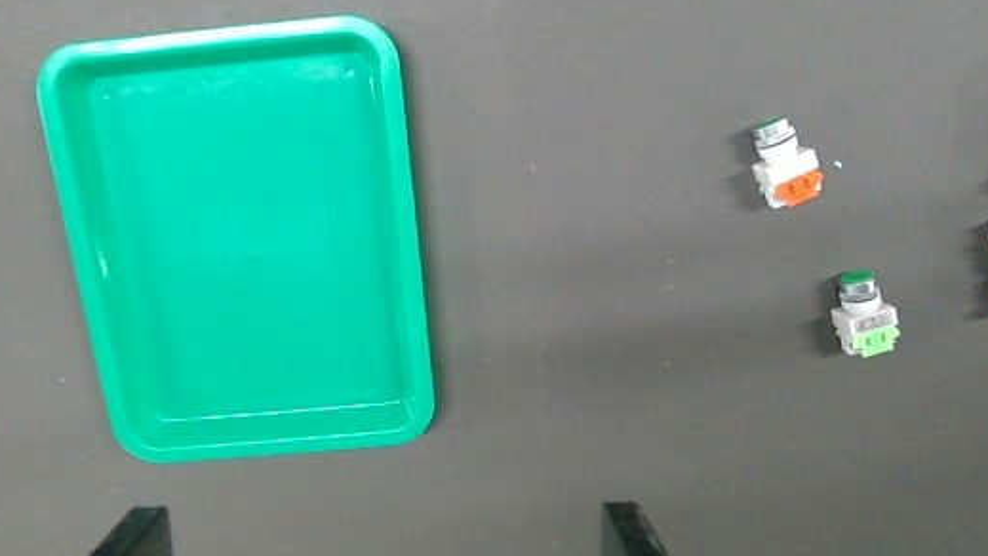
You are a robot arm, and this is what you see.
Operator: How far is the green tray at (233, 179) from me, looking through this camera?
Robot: 571 millimetres.
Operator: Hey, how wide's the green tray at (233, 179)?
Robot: 264 millimetres.
